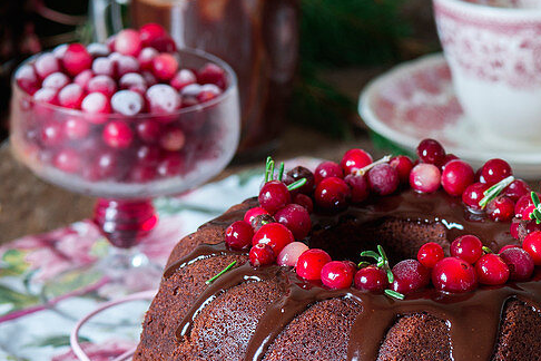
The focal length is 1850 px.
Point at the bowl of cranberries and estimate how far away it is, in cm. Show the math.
Position in the image: (125, 125)
Edge pixels: (10, 120), (238, 133)
Size in the image = sqrt((238 - 10)^2 + (133 - 120)^2) = 228 px
Real size ≈ 9.4 cm
Distance from the camera = focal length * real size / size in the image = 1850 * 9.4 / 228 = 76.3 cm
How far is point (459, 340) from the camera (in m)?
0.593
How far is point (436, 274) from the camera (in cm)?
61.2
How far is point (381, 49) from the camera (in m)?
1.034
